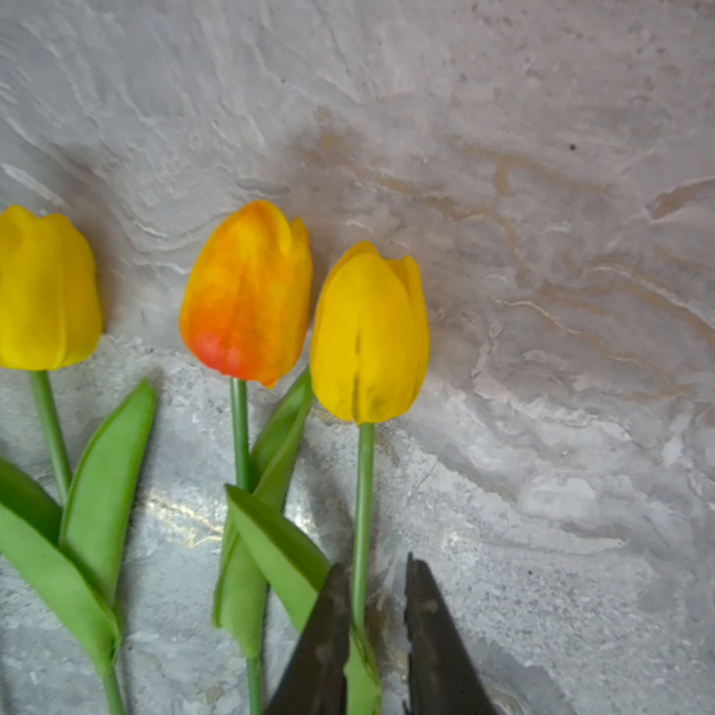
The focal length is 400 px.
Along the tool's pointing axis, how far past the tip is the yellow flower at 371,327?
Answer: 3.1 centimeters
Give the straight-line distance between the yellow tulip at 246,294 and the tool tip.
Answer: 7.4 centimeters
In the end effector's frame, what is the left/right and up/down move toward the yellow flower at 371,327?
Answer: left: 0.4 centimeters, up: 4.9 centimeters
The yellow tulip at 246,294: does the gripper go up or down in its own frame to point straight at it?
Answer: up
